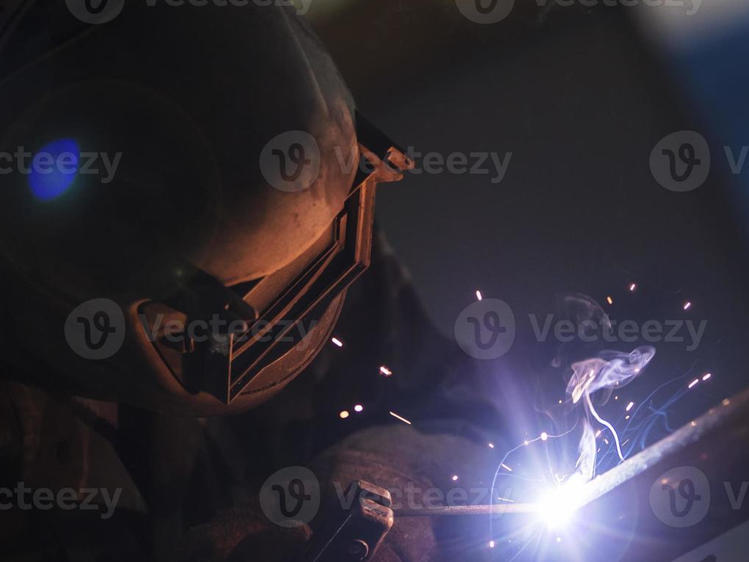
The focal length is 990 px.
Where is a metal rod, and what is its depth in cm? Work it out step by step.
Location: (466, 510)
Edge pixels: (393, 512), (538, 508)
Apparent span = sqrt((538 - 393)**2 + (512 - 508)**2) = 145 px
Real span ~ 11.0 cm
Depth = focal length * real span / apparent span = 990 * 11.0 / 145 = 75.1 cm
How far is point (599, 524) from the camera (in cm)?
68.8
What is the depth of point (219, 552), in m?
0.757
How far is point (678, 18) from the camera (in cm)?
103.9
